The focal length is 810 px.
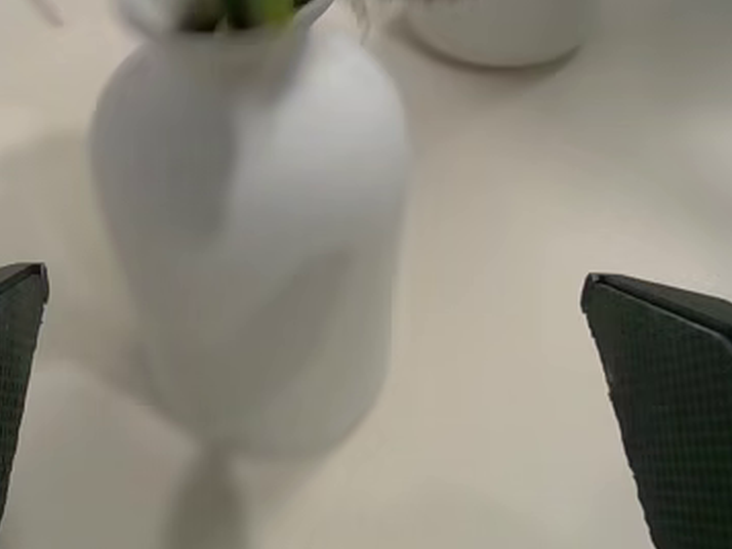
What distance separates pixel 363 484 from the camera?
0.235m

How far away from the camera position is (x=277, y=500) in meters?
0.232

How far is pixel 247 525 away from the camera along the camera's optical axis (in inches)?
8.96

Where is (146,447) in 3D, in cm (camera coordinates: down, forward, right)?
(5.2, 23.7, -6.5)

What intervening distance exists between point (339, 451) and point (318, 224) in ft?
0.291

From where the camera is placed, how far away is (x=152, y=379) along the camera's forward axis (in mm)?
248

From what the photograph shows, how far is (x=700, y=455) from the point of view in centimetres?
8.4

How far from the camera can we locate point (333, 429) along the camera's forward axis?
0.771 feet

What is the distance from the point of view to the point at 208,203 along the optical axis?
0.555 ft

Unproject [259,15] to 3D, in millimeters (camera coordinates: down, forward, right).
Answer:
(-51, 155, -21)

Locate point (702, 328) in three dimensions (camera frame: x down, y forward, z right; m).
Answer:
(0.005, 0.084, 0.033)

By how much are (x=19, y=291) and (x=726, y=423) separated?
0.075 m

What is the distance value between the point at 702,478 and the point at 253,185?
0.357ft

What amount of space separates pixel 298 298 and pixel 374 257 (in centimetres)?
2.1

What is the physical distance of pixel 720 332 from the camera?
0.269ft

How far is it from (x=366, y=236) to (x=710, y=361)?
113 millimetres

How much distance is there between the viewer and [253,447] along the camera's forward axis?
0.235m
